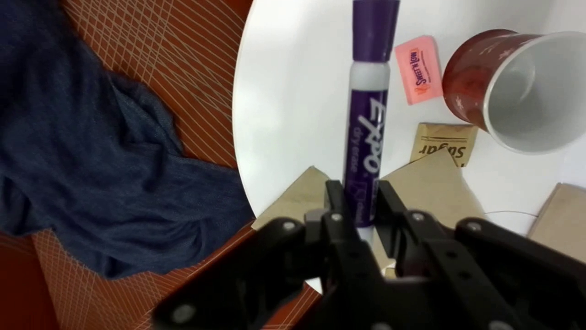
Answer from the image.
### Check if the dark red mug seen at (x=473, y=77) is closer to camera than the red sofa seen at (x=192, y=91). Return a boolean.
true

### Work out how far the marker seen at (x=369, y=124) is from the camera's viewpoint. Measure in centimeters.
14 centimeters, roughly.

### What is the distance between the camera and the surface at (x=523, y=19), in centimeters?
31 centimeters or so.

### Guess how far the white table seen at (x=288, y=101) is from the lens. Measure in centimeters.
34 centimeters, roughly.

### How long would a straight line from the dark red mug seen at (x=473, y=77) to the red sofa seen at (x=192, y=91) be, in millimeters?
~470 millimeters

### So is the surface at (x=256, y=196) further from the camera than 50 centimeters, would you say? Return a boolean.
false

